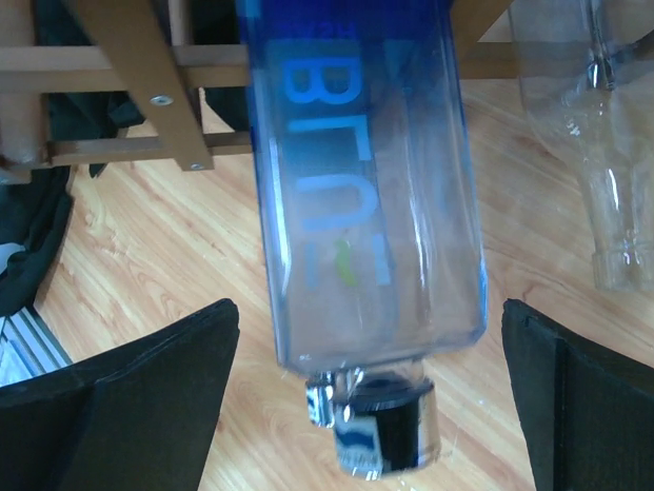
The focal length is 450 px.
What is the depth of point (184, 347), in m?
0.11
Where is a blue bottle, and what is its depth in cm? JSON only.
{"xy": [374, 258], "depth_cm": 12.4}
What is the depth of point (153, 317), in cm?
44.9
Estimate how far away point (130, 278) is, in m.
0.47
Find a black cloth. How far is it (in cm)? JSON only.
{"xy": [18, 215], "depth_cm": 50.1}
